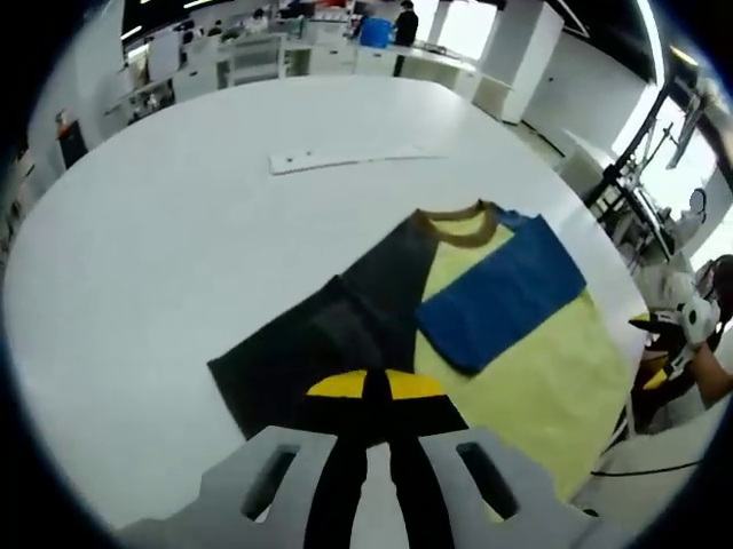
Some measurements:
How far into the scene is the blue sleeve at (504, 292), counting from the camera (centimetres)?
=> About 25.4 cm
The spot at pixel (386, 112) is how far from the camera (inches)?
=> About 19.4 in
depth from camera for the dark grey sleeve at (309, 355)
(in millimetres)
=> About 191 mm
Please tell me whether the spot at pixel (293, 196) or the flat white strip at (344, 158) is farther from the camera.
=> The flat white strip at (344, 158)
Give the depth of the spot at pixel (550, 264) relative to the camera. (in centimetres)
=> About 29.5 cm
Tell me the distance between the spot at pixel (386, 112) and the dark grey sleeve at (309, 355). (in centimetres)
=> About 54.5 cm
